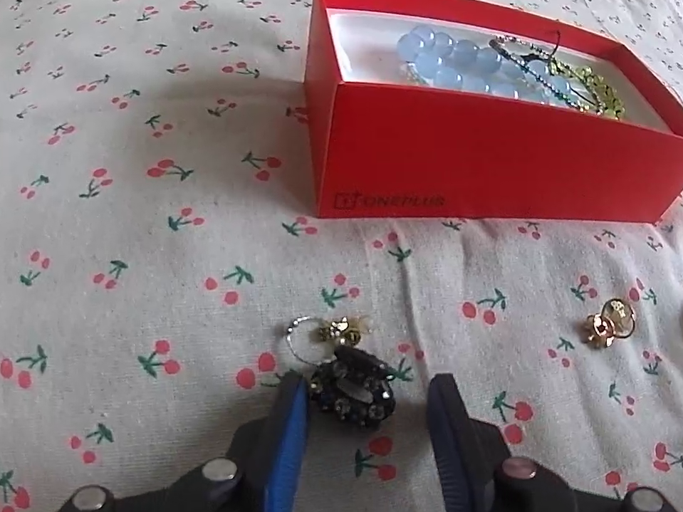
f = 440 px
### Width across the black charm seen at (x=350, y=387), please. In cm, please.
2.4 centimetres.

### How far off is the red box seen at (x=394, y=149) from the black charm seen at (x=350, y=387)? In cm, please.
7.4 centimetres.

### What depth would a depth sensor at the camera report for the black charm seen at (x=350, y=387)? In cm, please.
11.5 centimetres.

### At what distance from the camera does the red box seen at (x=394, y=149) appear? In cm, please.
13.4 centimetres.

